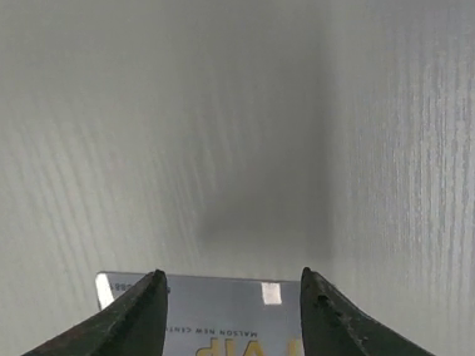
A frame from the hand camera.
The grey credit card at x=233, y=335 lies roughly 3.4 centimetres from the fingertips.
